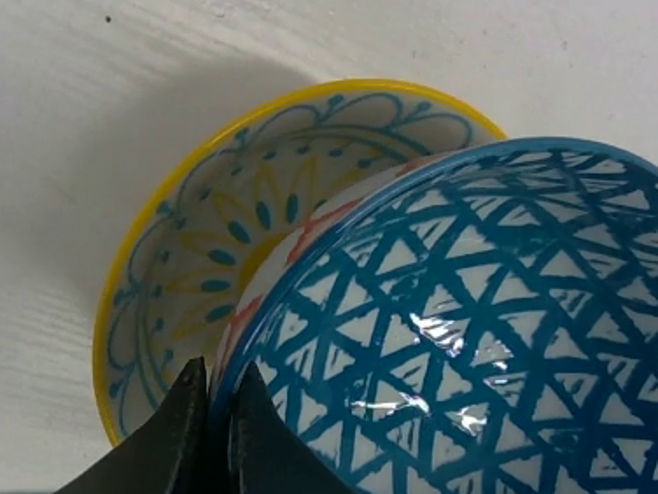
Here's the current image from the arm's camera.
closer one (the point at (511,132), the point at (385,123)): The point at (385,123).
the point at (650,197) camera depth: 14.3cm.
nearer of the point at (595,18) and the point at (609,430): The point at (609,430).
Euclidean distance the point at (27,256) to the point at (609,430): 15.8cm.
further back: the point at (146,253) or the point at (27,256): The point at (27,256).
